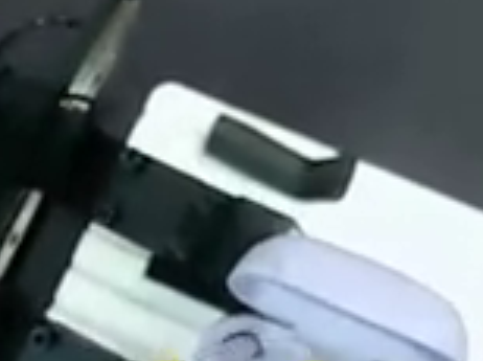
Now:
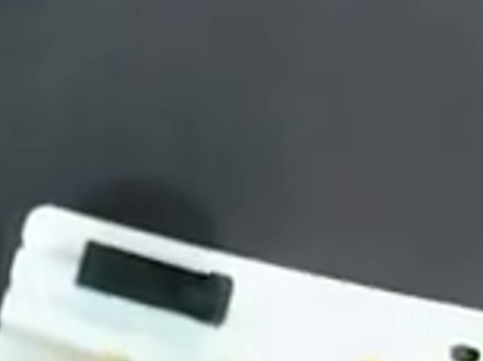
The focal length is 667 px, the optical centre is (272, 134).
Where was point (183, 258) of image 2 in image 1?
[296, 145]
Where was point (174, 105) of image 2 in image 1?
[295, 14]
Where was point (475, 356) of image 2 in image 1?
out of view
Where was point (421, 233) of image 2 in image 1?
out of view
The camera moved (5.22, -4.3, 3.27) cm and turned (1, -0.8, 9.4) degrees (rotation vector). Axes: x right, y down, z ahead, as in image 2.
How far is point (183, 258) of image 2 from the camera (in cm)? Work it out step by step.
Same point in image 1: (296, 145)
Lens distortion: small
With the camera's turn undone = (296, 145) rotated by (-1, 0.8, -9.4) degrees = (308, 152)
Parallax in x = 308 - 183 = 125 px
Pixels from centre = 308 - 272 = 36 px
Depth = (focal length * move right - pixels from centre * move ahead) / parallax = (667 * 5.22 - 36 * 3.27) / 125 = (3481.74 - 117.72) / 125 = 3364.02 / 125 = 26.9 cm
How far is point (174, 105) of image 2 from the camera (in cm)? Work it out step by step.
Same point in image 1: (295, 14)
Lens distortion: small
With the camera's turn undone = (295, 14) rotated by (-1, 0.8, -9.4) degrees = (285, 23)
Parallax in x = 285 - 174 = 111 px
Pixels from centre = 285 - 272 = 13 px
Depth = (focal length * move right - pixels from centre * move ahead) / parallax = (667 * 5.22 - 13 * 3.27) / 111 = (3481.74 - 42.51) / 111 = 3439.23 / 111 = 31.0 cm
